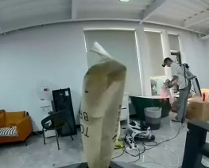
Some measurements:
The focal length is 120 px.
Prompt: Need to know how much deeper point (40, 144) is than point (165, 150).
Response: Approx. 0.42 m

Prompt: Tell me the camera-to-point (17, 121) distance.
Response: Approx. 2.19 m

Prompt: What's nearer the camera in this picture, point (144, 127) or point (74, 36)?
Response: Point (144, 127)

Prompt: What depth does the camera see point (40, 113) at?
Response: Approx. 2.54 m

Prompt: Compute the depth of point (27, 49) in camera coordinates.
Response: Approx. 2.50 m

